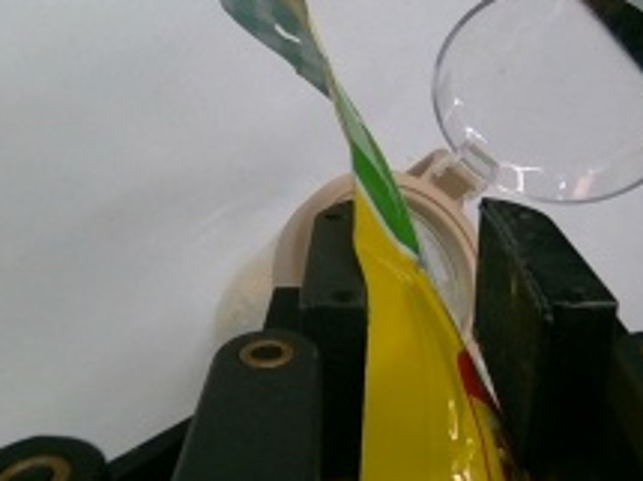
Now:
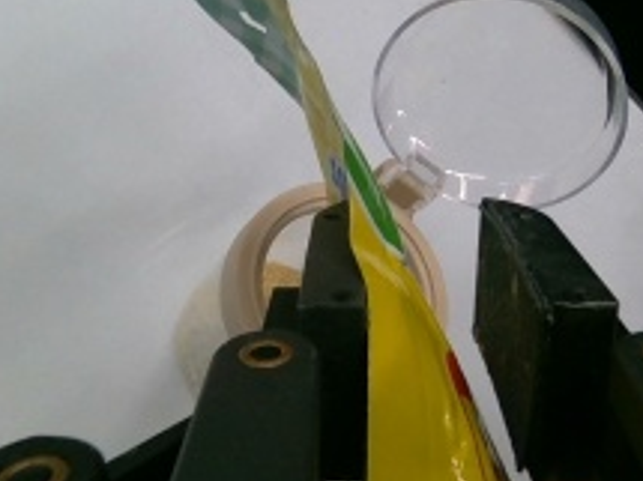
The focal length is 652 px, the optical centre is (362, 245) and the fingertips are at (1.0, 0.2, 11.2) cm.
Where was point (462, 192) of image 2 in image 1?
[519, 184]
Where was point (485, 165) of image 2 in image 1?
[543, 158]
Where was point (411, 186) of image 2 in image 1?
[463, 176]
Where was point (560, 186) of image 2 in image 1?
[620, 179]
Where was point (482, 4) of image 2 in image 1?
out of view
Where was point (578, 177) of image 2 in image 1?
[638, 171]
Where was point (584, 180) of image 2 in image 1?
out of view
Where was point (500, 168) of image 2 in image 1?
[559, 161]
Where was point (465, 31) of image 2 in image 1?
[528, 21]
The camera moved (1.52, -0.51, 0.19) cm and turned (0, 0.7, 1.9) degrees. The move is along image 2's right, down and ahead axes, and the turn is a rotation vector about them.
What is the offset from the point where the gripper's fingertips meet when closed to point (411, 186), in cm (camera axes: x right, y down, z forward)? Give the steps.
Same point in image 1: (463, 176)
Lens distortion: small
Corrected for the turn = (463, 176) rotated by (0, -0.7, -1.9) degrees = (453, 173)
Disparity in x = 453 - 411 = 42 px
Pixels from centre = 453 - 362 = 91 px
Depth = (focal length * move right - pixels from centre * move ahead) / disparity = (652 * 1.52 - 91 * 0.19) / 42 = (991.04 - 17.29) / 42 = 973.75 / 42 = 23.2 cm
Right of the camera = (x - centre x) * depth / focal length = (411 - 362) * 23.2 / 652 = 1.7 cm
Down from the camera = (y - centre y) * depth / focal length = (186 - 245) * 23.2 / 652 = -2.1 cm
Offset = (right, down, depth) - fingertips = (1.7, -2.1, 23.2) - (1.0, 0.2, 11.2) = (0.7, -2.3, 12.0) cm
Between the fingers? no
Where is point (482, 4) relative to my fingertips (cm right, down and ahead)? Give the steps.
Same point in image 1: out of view, so can't triangulate
Estimated depth ~ 18.2 cm
Right of the camera = (x - centre x) * depth / focal length = (482 - 362) * 18.2 / 652 = 3.3 cm
Down from the camera = (y - centre y) * depth / focal length = (4 - 245) * 18.2 / 652 = -6.7 cm
Offset = (right, down, depth) - fingertips = (3.3, -6.7, 18.2) - (1.0, 0.2, 11.2) = (2.3, -6.9, 7.0) cm
Between the fingers? no
